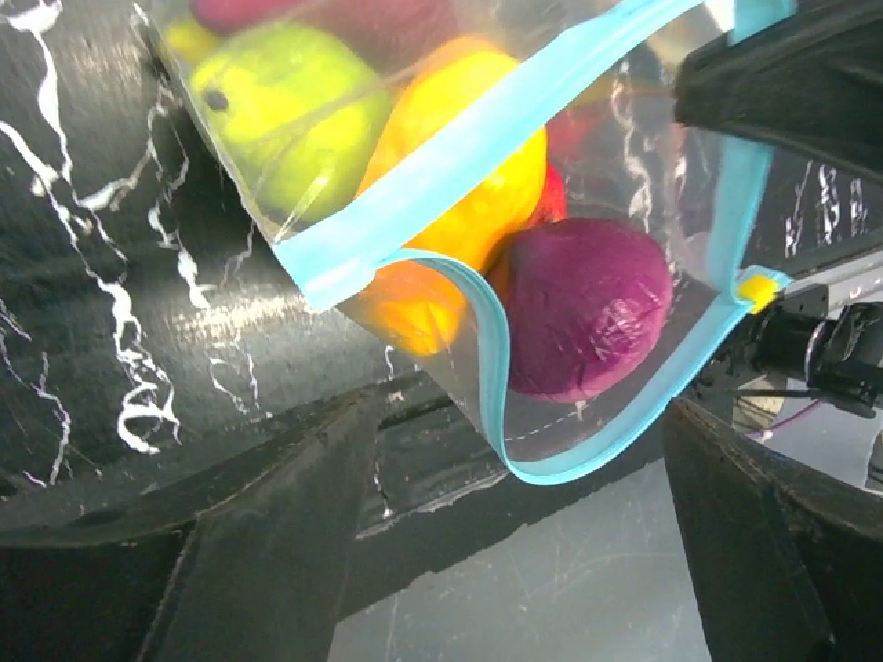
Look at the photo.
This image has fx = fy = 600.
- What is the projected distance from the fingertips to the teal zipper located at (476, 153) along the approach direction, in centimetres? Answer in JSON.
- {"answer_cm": 2.0}
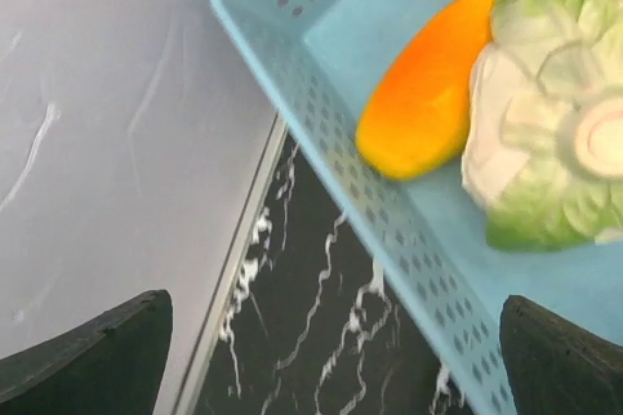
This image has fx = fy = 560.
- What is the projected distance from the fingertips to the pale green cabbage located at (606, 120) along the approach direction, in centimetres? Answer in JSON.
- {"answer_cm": 9.2}
